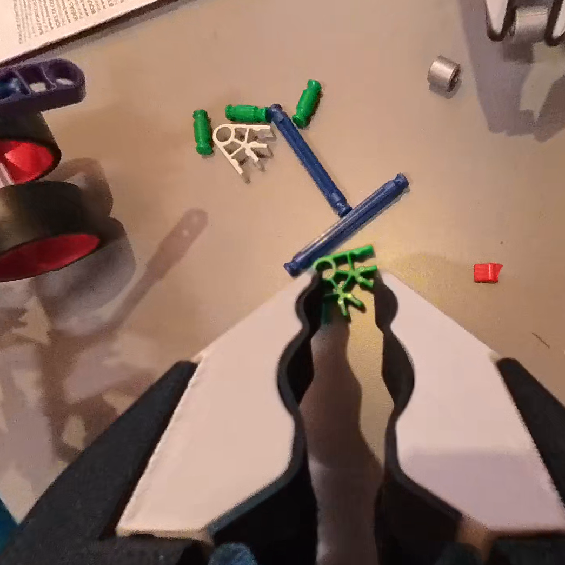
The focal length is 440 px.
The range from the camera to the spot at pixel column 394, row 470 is seven centimetres.
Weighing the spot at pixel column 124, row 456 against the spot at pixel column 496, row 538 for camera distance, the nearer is the spot at pixel column 496, row 538.
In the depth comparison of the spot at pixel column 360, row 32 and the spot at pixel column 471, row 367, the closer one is the spot at pixel column 471, row 367.
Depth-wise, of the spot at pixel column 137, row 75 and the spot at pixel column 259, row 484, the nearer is the spot at pixel column 259, row 484.
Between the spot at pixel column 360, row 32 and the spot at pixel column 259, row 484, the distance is eighteen centimetres.
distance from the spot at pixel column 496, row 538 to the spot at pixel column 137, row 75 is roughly twenty-two centimetres
